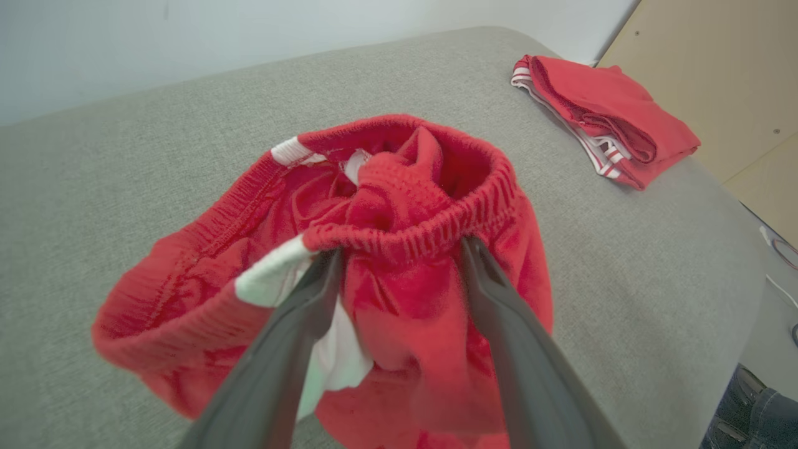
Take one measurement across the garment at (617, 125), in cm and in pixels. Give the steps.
Actual size: about 17.5 cm
Endpoints: (550, 58), (663, 170)
Apparent size = sqrt((663 - 550)^2 + (170 - 58)^2) = 159 px
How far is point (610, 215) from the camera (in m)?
0.266
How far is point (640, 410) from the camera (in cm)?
19.0
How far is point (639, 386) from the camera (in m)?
0.197
